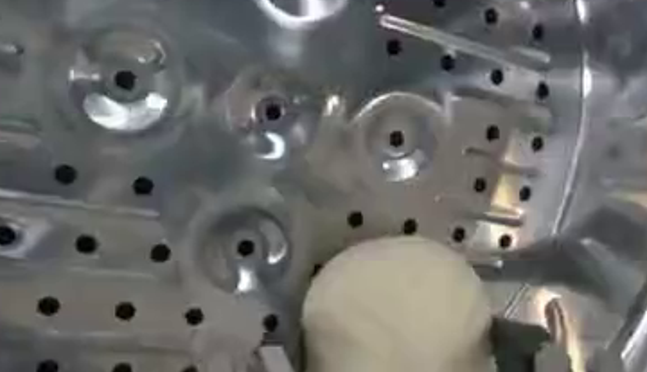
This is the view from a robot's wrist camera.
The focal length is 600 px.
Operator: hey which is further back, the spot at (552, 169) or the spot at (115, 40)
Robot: The spot at (552, 169)
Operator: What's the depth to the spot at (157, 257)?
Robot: Around 0.216 meters
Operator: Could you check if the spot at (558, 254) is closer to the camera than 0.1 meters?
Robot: No
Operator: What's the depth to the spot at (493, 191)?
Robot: Around 0.244 meters
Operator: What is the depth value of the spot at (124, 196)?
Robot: Around 0.207 meters
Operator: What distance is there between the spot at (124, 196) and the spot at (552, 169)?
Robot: Around 0.168 meters
